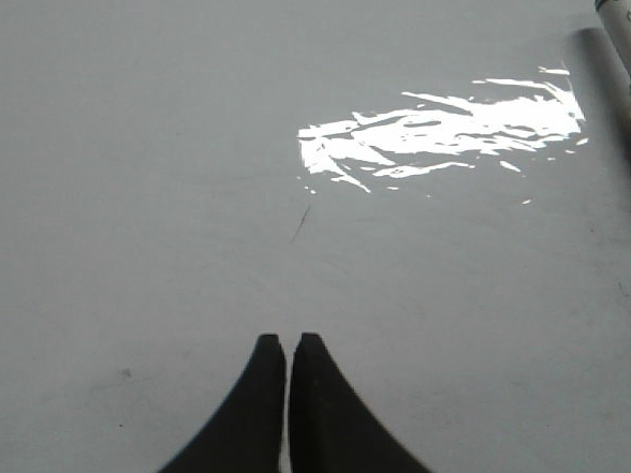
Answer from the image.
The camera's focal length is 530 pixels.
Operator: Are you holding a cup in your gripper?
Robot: No, there's no cup
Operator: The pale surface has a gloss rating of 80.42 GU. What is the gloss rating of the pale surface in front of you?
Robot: 80.42 GU
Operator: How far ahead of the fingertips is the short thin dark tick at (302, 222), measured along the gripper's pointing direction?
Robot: Approx. 10 cm.
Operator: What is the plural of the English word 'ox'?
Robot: The plural of 'ox' is 'oxen'.
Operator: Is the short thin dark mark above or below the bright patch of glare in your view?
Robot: Below the glare
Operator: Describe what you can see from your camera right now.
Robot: I see a mostly bare, pale grey surface with a streaky bright reflection towards the upper right and a few small dark marks. The dark tips of my gripper are at the bottom, and part of a pale, rod-like object shows in the top right corner.
